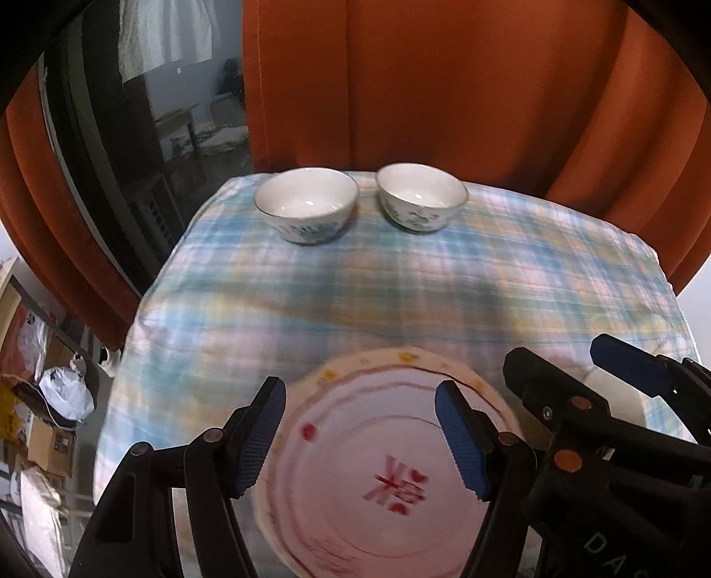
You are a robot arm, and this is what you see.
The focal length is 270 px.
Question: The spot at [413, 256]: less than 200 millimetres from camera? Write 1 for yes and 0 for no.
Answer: 0

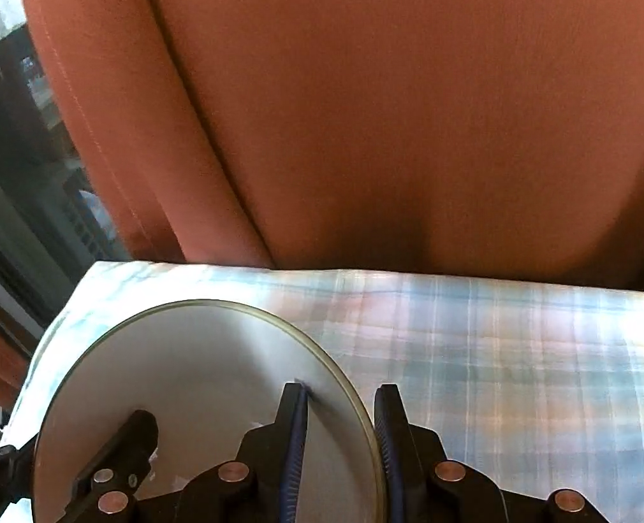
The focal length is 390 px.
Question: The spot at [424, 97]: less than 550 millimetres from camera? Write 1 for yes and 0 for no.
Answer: 1

